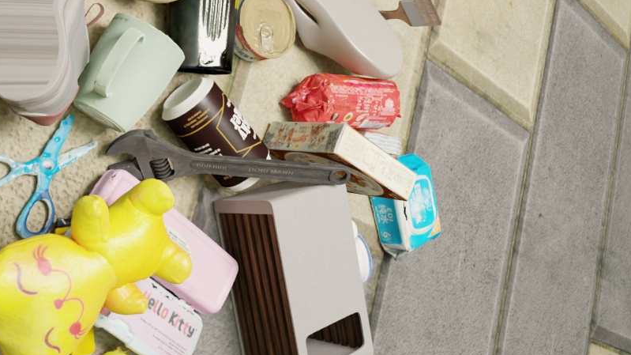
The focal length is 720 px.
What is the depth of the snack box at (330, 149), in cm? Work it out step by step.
Opposite edges: (269, 123), (410, 191)
Physical size ≈ 19.9 cm
Size in the image = √((410 - 269)² + (191 - 123)²) = 157 px
Depth = focal length × physical size / size in the image = 720 × 19.9 / 157 = 91.3 cm
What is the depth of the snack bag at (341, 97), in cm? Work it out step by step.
Opposite edges: (280, 101), (401, 115)
Physical size ≈ 16.4 cm
Size in the image = √((401 - 280)² + (115 - 101)²) = 122 px
Depth = focal length × physical size / size in the image = 720 × 16.4 / 122 = 96.8 cm
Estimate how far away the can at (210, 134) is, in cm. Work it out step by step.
Opposite edges: (176, 88), (256, 182)
Physical size ≈ 14.3 cm
Size in the image = √((256 - 176)² + (182 - 88)²) = 123 px
Depth = focal length × physical size / size in the image = 720 × 14.3 / 123 = 83.7 cm
